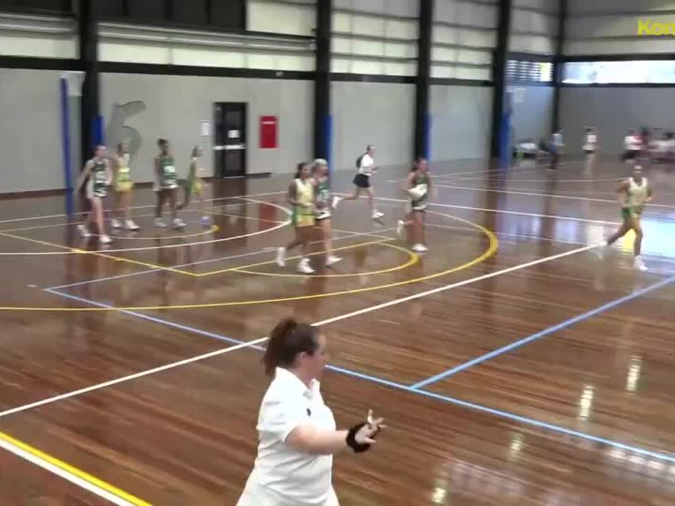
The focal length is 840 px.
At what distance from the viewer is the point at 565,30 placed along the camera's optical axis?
133 ft

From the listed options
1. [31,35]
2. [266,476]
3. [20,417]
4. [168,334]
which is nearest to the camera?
[266,476]

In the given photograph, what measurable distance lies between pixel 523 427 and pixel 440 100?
1142 inches

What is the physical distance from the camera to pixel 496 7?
3701 cm

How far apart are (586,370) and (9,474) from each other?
5.50 meters

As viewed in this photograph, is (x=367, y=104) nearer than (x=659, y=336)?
No

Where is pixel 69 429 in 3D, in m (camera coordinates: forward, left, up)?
(6.72, 2.15, -1.42)

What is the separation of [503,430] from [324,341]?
376cm

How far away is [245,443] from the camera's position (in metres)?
6.58

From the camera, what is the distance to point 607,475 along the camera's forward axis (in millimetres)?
6094

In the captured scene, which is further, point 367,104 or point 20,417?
point 367,104

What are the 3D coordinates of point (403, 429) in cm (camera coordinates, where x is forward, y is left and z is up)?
(690, -55, -145)

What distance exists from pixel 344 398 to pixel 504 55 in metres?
31.8

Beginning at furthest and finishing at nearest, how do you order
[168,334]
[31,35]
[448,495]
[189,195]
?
[31,35]
[189,195]
[168,334]
[448,495]

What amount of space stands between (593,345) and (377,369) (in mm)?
2662

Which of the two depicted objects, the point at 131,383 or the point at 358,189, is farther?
the point at 358,189

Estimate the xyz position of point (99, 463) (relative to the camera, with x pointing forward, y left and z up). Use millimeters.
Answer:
(6103, 1735, -1535)

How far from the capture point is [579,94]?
4073 cm

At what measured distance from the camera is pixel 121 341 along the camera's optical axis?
9.17m

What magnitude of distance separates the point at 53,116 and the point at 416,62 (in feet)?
52.4

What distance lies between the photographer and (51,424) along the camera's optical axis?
22.3ft

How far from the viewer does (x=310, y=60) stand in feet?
97.2

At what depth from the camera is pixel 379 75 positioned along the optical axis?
32.1 meters
